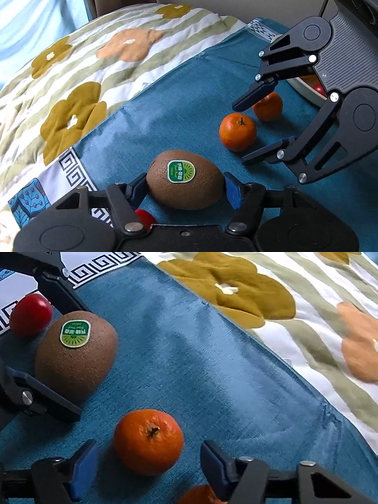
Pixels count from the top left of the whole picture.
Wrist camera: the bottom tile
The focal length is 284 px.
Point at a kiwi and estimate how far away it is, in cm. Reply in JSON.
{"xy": [76, 356], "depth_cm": 16.5}
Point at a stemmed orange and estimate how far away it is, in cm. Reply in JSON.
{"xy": [148, 442], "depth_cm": 14.8}
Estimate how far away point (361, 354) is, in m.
0.500
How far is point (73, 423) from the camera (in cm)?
17.7
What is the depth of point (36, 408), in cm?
14.3
